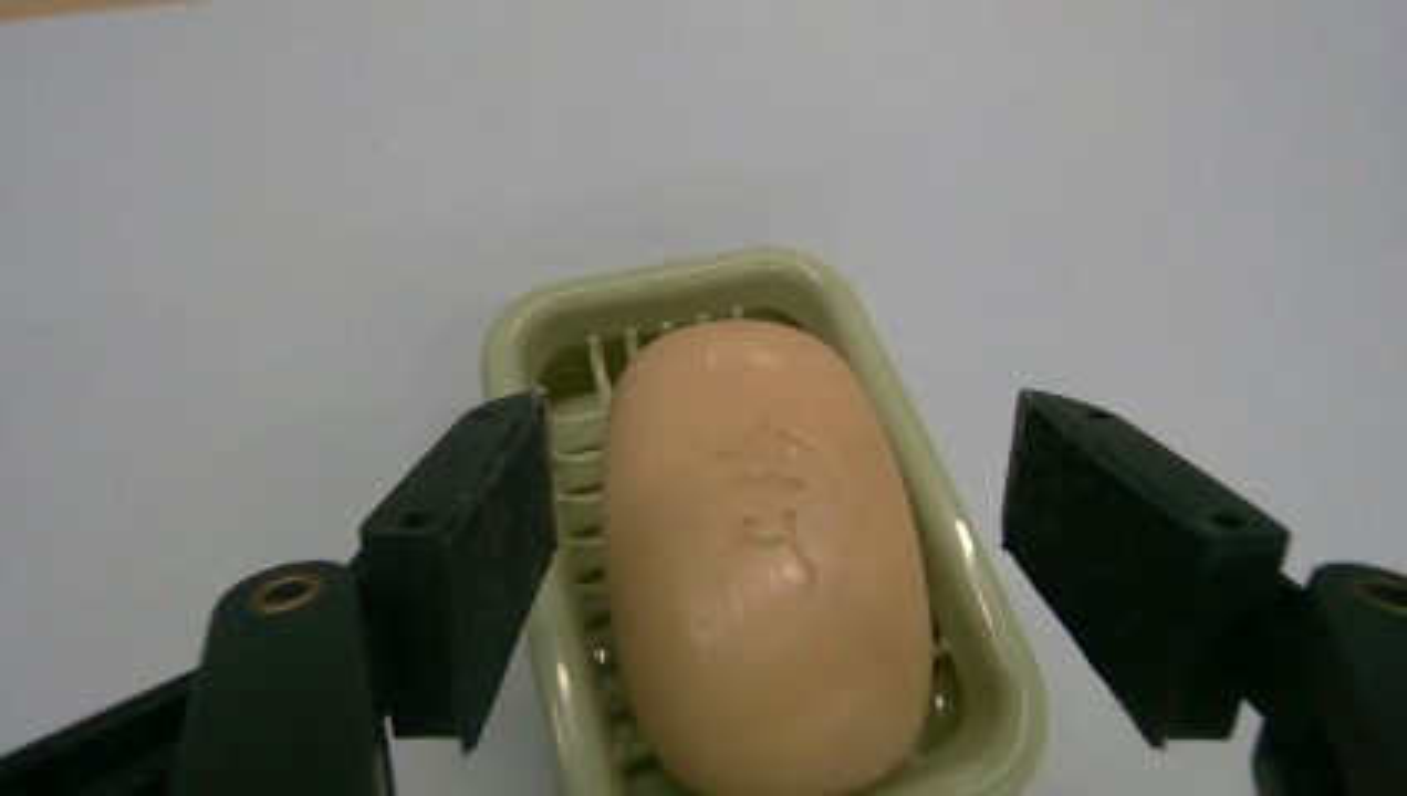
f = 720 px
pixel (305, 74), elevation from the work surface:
0.000 m
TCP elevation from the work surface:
0.058 m
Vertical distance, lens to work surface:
0.159 m
